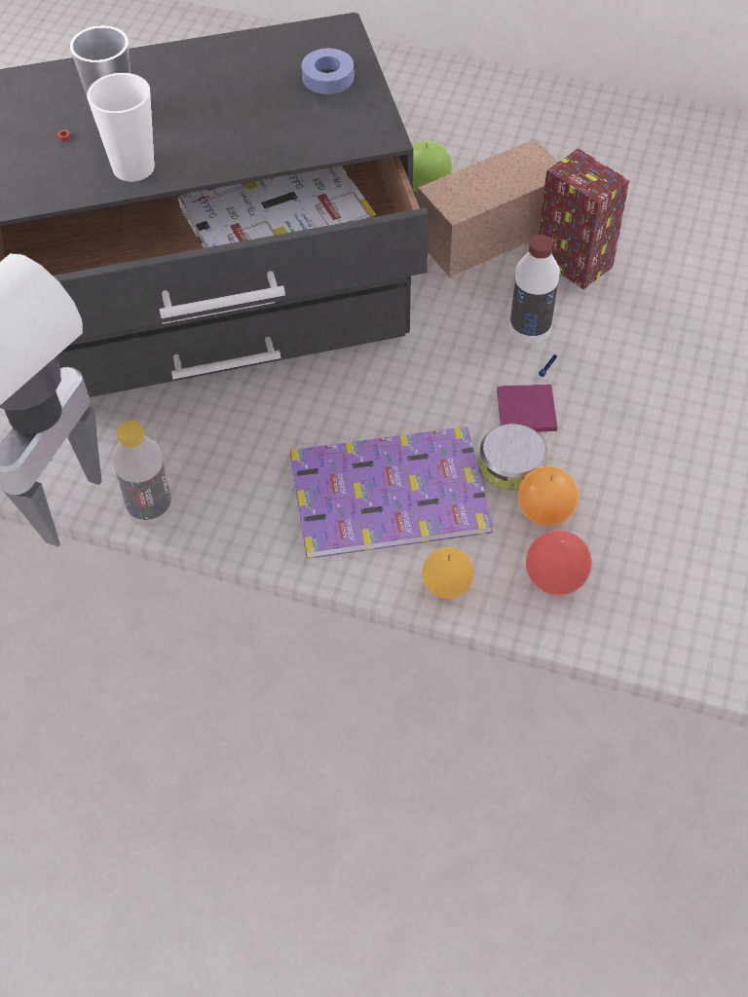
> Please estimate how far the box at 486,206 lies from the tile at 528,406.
1.0ft
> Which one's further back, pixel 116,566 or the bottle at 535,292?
Pixel 116,566
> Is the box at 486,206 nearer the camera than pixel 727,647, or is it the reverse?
Pixel 727,647
